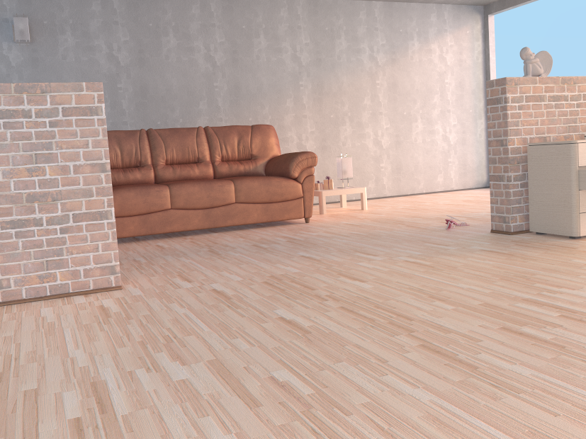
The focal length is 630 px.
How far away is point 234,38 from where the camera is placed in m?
7.14

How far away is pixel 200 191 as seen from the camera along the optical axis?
5.32 meters

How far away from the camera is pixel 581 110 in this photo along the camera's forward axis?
173 inches

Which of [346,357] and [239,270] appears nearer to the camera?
[346,357]

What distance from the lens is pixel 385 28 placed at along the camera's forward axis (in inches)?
310

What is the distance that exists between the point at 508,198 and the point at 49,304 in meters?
2.93

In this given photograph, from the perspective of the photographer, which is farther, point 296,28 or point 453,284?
point 296,28

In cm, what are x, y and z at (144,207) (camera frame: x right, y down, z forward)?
(-121, -10, 515)

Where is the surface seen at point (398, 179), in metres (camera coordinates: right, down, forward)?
(1.37, -0.52, 8.10)

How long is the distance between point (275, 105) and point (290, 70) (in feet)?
1.52

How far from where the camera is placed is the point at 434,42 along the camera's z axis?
8.16m

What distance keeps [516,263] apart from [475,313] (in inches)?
40.6

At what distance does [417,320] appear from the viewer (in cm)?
231

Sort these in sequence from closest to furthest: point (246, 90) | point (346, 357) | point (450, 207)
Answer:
1. point (346, 357)
2. point (450, 207)
3. point (246, 90)

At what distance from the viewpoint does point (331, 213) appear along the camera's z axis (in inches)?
256

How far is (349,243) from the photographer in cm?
431

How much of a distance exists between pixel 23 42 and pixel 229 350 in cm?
535

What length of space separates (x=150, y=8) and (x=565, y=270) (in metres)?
5.35

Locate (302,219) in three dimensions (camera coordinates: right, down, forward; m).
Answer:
(0.10, 0.00, 6.14)

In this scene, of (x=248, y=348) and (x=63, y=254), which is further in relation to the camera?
(x=63, y=254)

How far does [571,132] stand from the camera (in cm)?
437

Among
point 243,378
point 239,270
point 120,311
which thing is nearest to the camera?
point 243,378

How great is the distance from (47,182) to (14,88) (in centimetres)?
46
